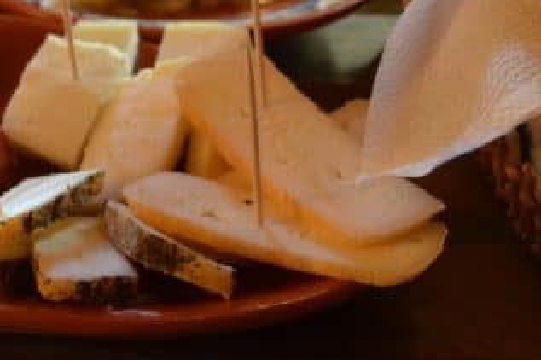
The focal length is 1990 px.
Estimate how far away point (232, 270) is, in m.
0.647
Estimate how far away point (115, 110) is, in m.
0.729
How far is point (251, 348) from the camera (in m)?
0.657
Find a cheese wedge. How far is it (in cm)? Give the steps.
Location: (277, 234)
Endpoints: (123, 193), (427, 265)
Size in the image = sqrt((427 - 123)^2 + (265 - 193)^2) = 312 px
Real size: about 10.3 cm
Distance from the camera = focal length * real size / size in the image = 1990 * 10.3 / 312 = 65.7 cm
